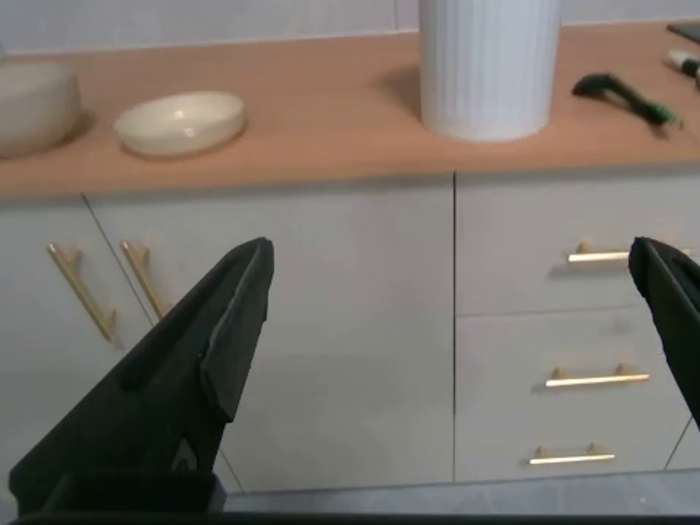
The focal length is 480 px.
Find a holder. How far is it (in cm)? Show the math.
Location: (489, 66)
Edges: (420, 71), (554, 71)
Size in the image = 554 - 420 = 134 px
Physical size ≈ 12.8 cm
Depth = focal length · physical size / size in the image = 480 · 12.8 / 134 = 45.9 cm
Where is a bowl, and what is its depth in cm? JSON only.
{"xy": [13, 105], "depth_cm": 44.6}
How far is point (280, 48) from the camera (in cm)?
84.4
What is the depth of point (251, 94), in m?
0.625
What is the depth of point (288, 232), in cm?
50.3
